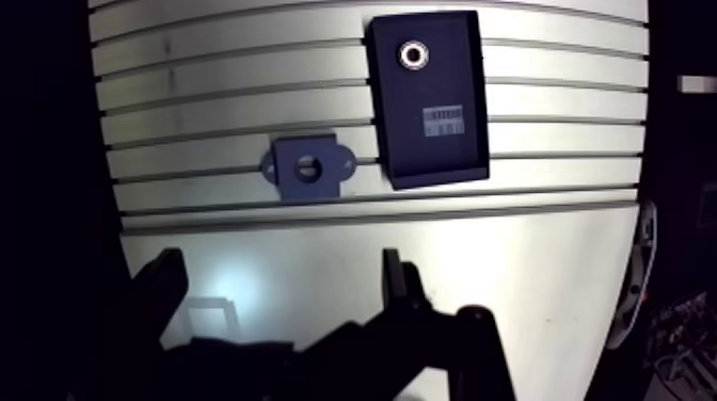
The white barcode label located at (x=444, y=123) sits 49 centimetres from the camera.
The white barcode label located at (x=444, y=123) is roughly 3 centimetres across.
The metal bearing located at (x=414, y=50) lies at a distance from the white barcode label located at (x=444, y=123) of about 10 centimetres.
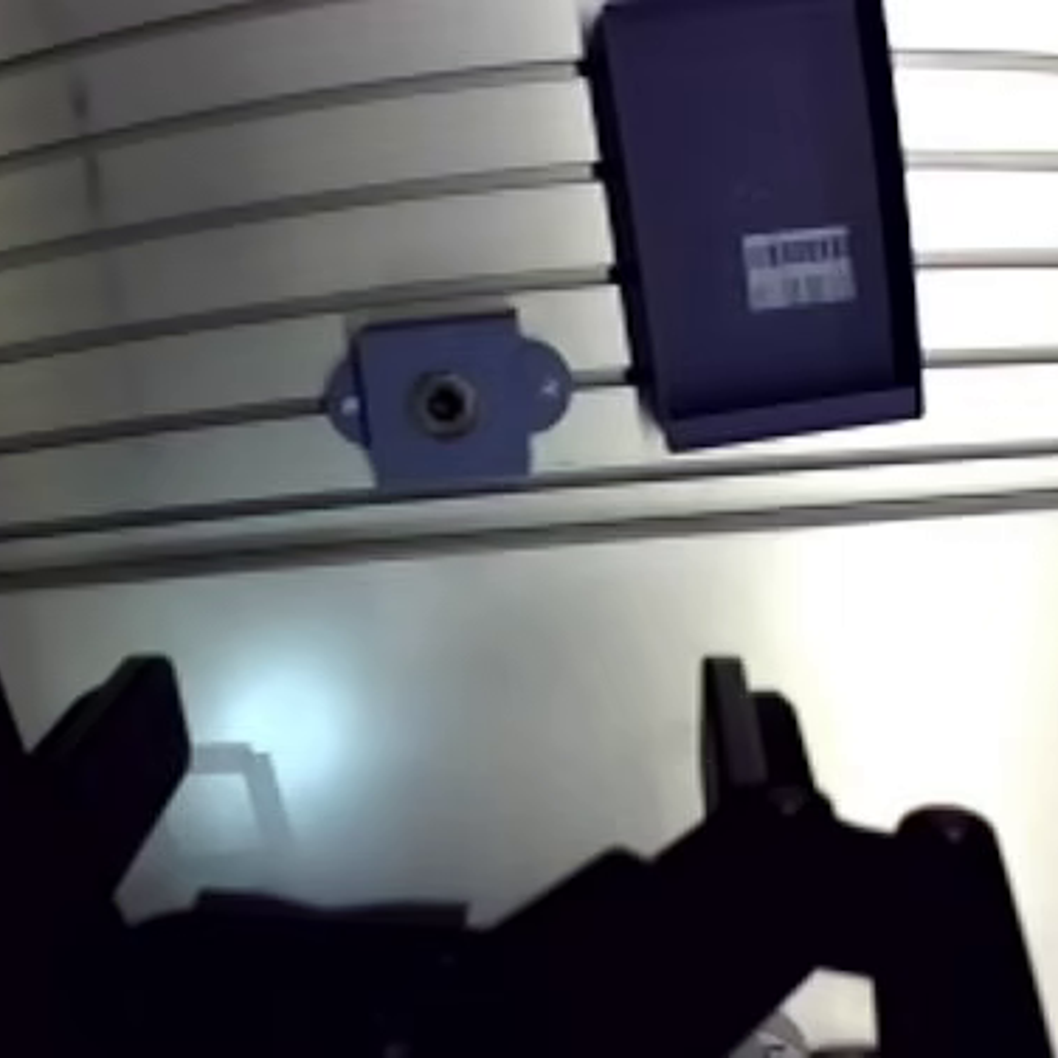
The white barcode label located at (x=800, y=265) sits 49 centimetres from the camera.
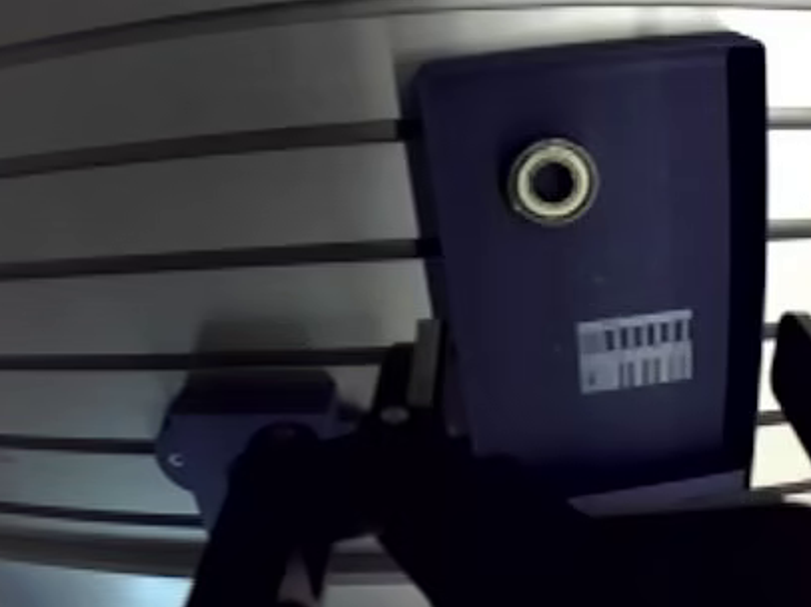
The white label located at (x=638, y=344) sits 33 centimetres from the camera.
